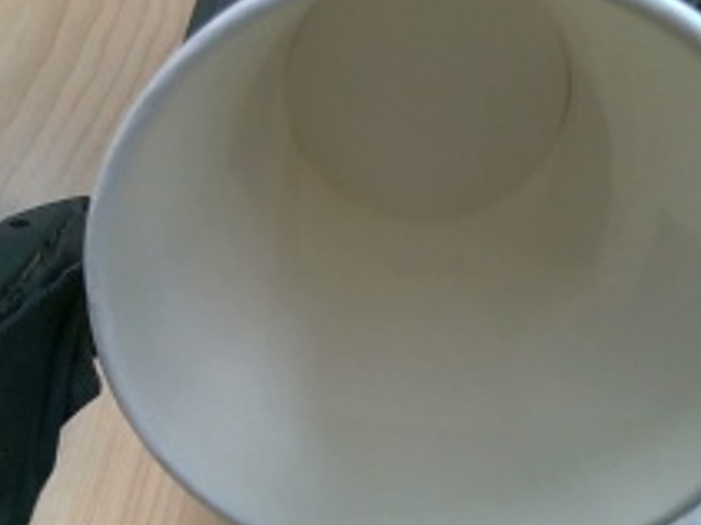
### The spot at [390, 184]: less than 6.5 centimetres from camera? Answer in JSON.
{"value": false}

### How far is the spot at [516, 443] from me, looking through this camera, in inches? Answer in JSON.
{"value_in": 3.8}

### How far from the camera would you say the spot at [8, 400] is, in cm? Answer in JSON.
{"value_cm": 7.0}

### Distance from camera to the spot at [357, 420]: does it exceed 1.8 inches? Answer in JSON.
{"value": true}

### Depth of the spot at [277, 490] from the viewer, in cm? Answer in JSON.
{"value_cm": 8.9}

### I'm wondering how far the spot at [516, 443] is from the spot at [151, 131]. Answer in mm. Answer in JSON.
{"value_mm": 62}

